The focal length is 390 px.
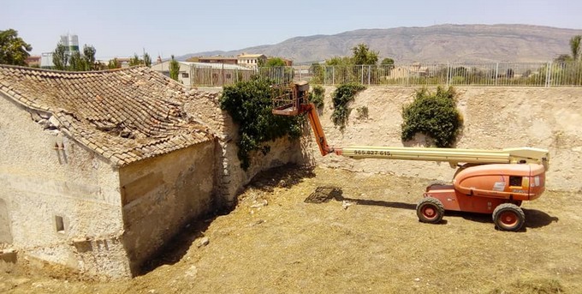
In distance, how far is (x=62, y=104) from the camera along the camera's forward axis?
11.3 meters

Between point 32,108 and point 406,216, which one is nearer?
point 32,108

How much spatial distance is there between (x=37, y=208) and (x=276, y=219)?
6902 millimetres

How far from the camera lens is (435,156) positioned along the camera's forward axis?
11.6 m

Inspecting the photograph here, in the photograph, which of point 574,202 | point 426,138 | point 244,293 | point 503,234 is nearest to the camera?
point 244,293

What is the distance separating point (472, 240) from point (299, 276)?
4.74 m

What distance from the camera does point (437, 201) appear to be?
38.1ft

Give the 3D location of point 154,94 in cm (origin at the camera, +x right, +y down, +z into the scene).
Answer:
(-511, -195, 1474)

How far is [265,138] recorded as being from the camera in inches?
607

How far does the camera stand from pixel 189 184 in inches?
508

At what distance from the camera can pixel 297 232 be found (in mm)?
11633

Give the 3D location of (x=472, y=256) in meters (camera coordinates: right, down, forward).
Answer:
(4.37, 2.64, 9.51)

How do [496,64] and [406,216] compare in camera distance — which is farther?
[496,64]

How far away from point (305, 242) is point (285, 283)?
203cm

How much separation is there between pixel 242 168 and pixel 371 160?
5.64 meters

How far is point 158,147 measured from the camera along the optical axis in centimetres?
1120

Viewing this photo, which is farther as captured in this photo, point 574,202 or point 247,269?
point 574,202

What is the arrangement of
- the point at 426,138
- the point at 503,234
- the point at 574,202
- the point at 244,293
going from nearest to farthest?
the point at 244,293 → the point at 503,234 → the point at 574,202 → the point at 426,138

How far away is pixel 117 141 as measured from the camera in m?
10.7

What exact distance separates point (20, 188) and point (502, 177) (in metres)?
13.5

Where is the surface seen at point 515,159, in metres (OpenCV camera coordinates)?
(6.23, 0.33, 10.91)

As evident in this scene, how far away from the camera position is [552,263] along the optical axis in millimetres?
9070

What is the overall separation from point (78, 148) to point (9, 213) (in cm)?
380
